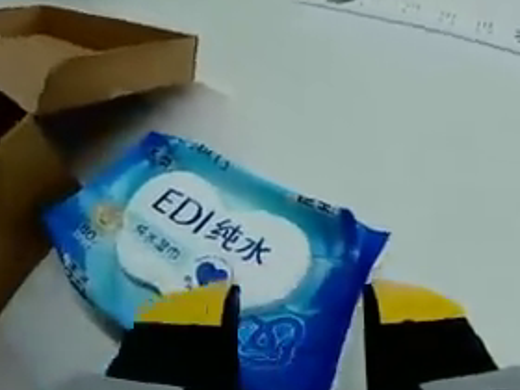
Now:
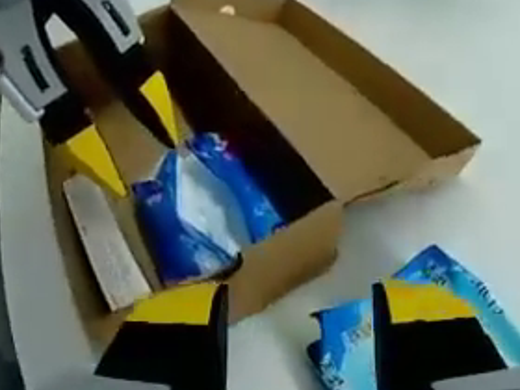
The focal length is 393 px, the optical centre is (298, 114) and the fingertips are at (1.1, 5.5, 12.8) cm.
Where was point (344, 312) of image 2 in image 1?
[68, 213]
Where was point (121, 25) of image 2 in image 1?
out of view
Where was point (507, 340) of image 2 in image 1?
[243, 188]
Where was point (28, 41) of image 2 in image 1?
out of view
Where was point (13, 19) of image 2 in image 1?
out of view
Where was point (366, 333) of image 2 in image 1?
[101, 226]
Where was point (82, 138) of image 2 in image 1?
out of view
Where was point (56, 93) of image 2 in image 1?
out of view
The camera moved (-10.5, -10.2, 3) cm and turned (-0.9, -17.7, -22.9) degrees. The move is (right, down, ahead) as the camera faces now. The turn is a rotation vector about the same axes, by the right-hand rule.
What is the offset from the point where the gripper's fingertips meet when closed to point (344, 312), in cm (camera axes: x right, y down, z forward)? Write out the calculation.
Match in image 1: (68, 213)
Lens distortion: too large to triangulate
Depth by eye ≈ 19.7 cm
Right of the camera ≈ 2.5 cm
Down from the camera ≈ 11.0 cm
Offset = (right, down, depth) - fingertips = (2.5, 11.0, 19.7) - (1.1, 5.5, 12.8) = (1.4, 5.5, 6.9) cm
Between the fingers? no
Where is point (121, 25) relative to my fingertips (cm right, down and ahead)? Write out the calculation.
Match in image 1: out of view, so can't triangulate
Depth by eye ≈ 21.5 cm
Right of the camera ≈ -10.7 cm
Down from the camera ≈ -5.4 cm
Offset = (right, down, depth) - fingertips = (-10.7, -5.4, 21.5) - (1.1, 5.5, 12.8) = (-11.8, -10.9, 8.7) cm
Between the fingers? no
